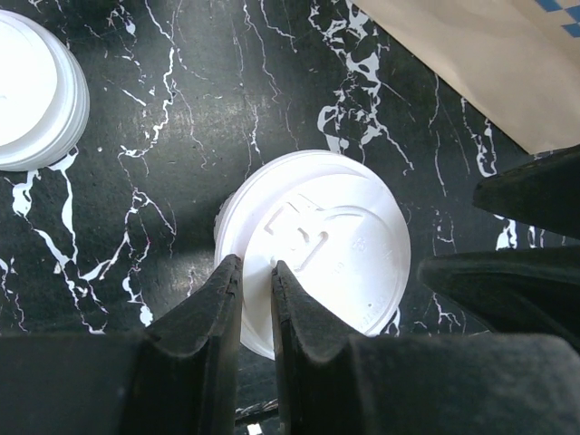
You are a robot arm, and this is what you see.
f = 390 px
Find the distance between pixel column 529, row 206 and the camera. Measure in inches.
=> roughly 6.5 inches
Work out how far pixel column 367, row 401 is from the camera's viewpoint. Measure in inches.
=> roughly 1.2 inches
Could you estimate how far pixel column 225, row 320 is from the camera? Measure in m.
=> roughly 0.087 metres
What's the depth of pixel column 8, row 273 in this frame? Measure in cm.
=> roughly 23.7 centimetres
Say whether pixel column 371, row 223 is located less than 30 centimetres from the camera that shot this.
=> yes
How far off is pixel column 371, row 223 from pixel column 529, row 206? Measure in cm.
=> roughly 6.5 centimetres
